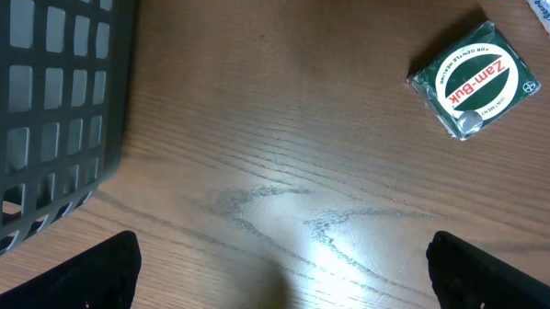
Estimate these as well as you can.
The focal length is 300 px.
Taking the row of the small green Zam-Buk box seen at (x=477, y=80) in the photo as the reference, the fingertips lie below it.
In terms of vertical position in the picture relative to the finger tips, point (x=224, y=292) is further down.
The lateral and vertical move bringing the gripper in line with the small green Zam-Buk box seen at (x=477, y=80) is 14.3 cm to the right and 1.9 cm up.
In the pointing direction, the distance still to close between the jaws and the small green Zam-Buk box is 14.2 cm.
